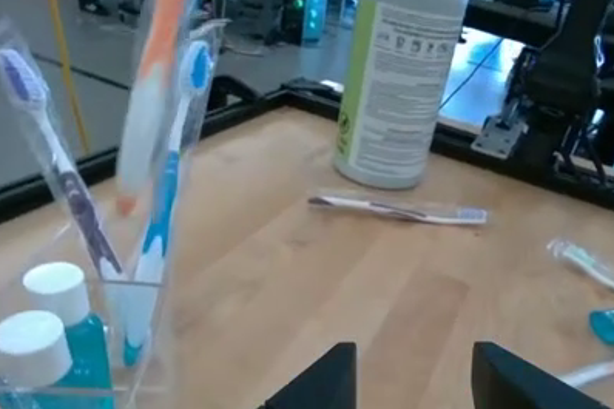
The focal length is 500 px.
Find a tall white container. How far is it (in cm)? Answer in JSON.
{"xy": [400, 82], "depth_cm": 49.2}
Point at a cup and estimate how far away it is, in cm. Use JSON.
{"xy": [53, 352], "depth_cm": 18.4}
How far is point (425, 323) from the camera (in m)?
0.379
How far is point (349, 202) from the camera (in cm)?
49.8
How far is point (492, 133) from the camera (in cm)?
71.1
